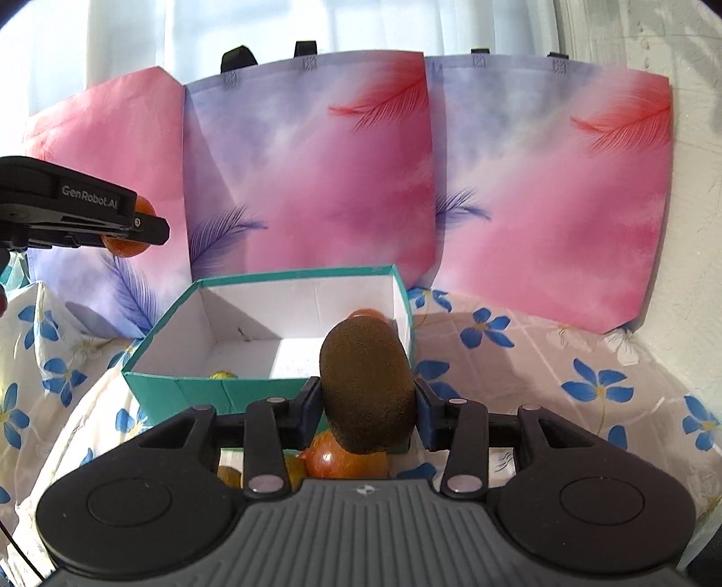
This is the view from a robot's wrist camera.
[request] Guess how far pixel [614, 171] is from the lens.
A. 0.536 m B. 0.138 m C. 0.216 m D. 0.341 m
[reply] D
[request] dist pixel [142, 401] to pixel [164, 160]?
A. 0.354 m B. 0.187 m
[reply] A
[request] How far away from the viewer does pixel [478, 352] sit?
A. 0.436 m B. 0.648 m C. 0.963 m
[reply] A
